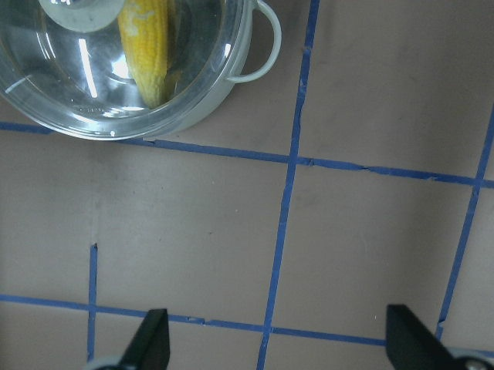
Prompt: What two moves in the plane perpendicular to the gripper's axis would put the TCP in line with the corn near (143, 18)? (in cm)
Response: Move the gripper 11.0 centimetres to the left and 19.6 centimetres up.

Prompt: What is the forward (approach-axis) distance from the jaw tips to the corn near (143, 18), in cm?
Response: 18.8 centimetres along the approach axis.

